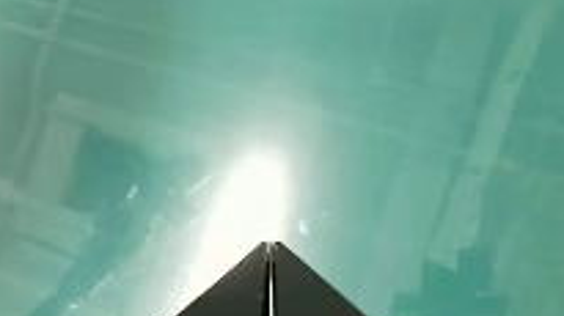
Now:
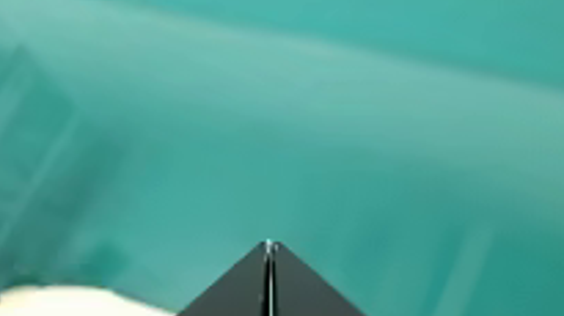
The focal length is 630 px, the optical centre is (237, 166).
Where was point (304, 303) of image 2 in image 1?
on the gripper
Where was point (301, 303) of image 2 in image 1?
on the gripper
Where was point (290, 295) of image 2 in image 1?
on the gripper
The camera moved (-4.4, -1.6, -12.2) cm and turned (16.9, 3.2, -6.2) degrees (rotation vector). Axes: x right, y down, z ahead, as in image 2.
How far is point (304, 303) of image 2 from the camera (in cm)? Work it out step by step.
Same point in image 1: it moves with the camera, so can't triangulate
Estimated depth ≈ 12.5 cm
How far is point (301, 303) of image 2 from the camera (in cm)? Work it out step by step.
Same point in image 1: it moves with the camera, so can't triangulate
Estimated depth ≈ 12.5 cm
